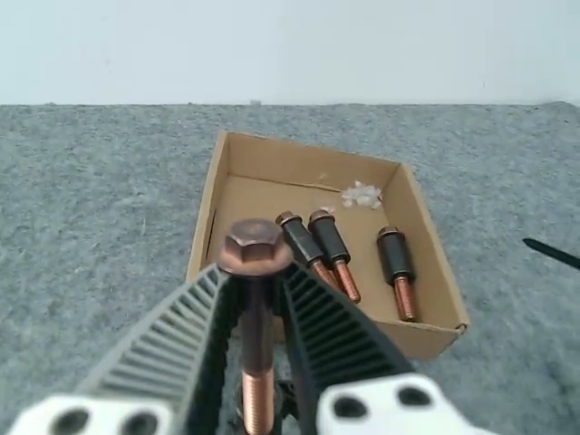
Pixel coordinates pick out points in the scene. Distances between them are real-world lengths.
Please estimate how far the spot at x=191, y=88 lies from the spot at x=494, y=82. 40.3 cm.
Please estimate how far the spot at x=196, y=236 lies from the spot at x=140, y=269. 5.7 cm.
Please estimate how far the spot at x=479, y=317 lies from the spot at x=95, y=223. 26.7 cm.
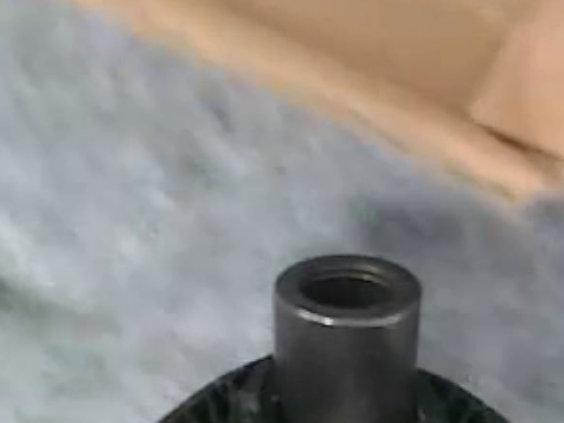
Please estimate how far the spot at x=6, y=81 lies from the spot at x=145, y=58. 1.9 cm.
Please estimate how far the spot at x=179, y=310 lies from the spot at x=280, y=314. 2.7 cm.
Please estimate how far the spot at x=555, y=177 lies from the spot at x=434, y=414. 3.9 cm.
